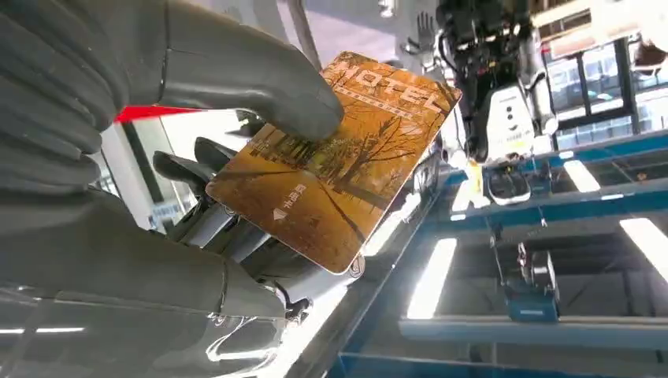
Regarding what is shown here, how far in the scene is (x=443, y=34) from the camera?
180.1 centimetres

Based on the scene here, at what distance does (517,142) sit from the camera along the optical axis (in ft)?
5.885

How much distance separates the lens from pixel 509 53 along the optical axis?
1808 mm

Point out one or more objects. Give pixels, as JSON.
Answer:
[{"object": "orange-brown hotel card", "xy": [335, 181]}]

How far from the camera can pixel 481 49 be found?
5.844ft

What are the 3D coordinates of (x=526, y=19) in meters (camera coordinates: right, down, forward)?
(1.054, -0.946, 1.854)

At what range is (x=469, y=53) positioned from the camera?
5.923 ft

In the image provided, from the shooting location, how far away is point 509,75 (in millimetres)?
1821

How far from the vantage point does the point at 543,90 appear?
74.34 inches

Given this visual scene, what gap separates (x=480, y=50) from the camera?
5.841 feet
